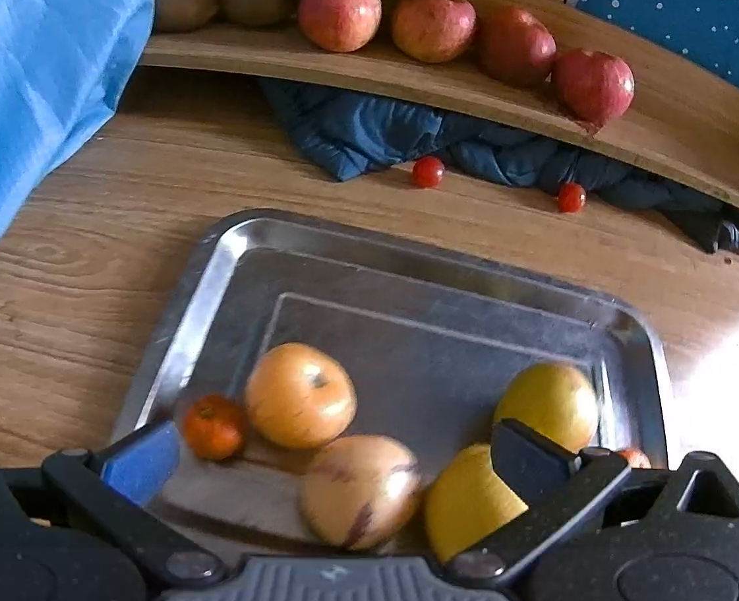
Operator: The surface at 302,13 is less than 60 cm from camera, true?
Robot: Yes
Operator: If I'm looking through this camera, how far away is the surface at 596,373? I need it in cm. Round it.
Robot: Approximately 28 cm
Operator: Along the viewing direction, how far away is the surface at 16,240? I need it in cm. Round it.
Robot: Approximately 26 cm
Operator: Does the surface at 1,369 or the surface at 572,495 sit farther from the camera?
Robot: The surface at 1,369
